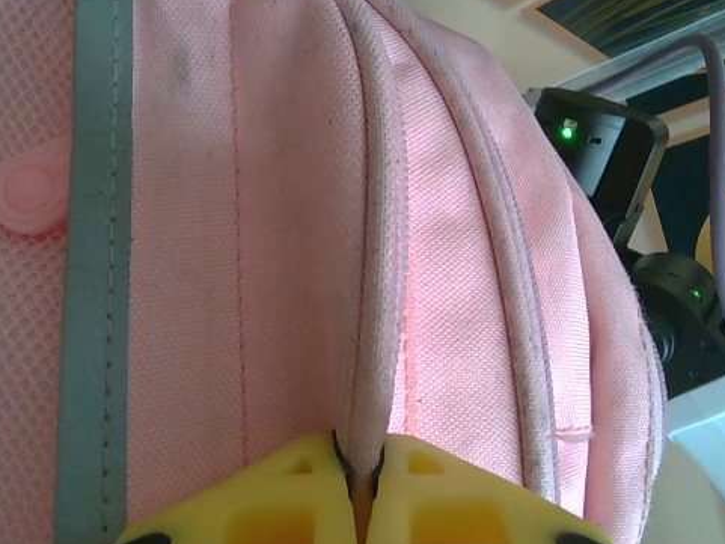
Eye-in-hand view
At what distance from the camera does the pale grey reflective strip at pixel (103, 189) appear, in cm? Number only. 10.0
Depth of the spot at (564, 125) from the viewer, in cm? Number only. 31.0
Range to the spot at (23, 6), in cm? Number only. 10.2
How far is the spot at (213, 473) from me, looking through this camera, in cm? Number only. 9.9
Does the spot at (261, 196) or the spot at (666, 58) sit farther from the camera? spot at (666, 58)
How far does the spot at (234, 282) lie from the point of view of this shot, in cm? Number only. 11.0
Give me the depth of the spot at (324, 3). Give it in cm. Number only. 10.9
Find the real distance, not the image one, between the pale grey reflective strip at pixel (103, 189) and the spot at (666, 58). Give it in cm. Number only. 76.8
